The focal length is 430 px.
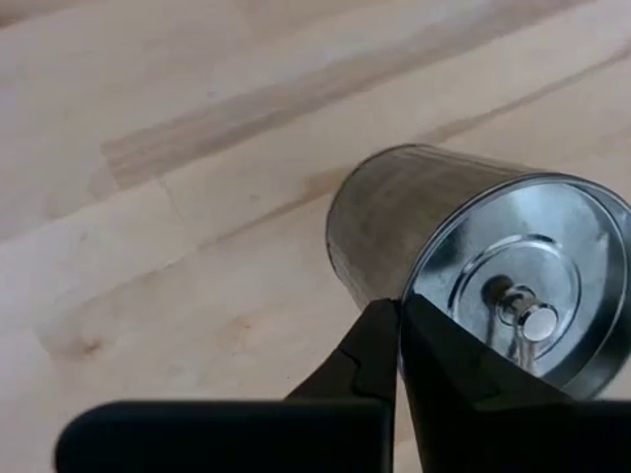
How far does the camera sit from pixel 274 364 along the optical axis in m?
0.280

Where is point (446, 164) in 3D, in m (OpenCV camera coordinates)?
(0.044, -0.024, 0.140)

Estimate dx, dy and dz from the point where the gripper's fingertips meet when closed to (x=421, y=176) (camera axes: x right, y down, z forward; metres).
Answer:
(0.014, -0.039, 0.032)

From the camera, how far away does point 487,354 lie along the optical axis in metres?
0.069

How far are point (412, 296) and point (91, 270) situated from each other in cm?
21.1

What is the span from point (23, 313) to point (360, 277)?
20.7cm

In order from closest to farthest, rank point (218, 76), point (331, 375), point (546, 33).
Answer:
point (331, 375) < point (218, 76) < point (546, 33)

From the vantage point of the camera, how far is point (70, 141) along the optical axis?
0.241m

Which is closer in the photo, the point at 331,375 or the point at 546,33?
the point at 331,375

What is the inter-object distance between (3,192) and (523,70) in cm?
32.7

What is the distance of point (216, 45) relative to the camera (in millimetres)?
248

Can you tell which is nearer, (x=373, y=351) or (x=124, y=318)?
(x=373, y=351)

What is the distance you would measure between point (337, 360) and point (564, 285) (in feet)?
0.285

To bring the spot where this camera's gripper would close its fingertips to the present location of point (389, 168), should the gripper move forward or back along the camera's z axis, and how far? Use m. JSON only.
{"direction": "forward", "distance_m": 0.061}

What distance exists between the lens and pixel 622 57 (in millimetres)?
302

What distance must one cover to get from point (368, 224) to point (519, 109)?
211mm

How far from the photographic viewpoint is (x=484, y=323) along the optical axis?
120 mm

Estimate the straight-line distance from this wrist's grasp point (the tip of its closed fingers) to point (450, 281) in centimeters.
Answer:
2.0

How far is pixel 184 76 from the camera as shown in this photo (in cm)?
24.7

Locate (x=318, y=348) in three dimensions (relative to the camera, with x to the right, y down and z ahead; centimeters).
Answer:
(0.3, 7.5, 28.5)

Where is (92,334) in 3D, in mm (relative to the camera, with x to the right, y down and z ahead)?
(-127, 56, 256)

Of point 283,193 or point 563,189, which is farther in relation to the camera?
point 283,193

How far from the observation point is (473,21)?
0.276 meters

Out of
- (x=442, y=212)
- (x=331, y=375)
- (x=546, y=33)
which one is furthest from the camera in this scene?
(x=546, y=33)

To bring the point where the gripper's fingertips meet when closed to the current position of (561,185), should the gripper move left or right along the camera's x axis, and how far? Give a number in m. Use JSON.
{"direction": "right", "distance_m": 0.045}

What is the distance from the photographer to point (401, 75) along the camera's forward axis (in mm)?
271
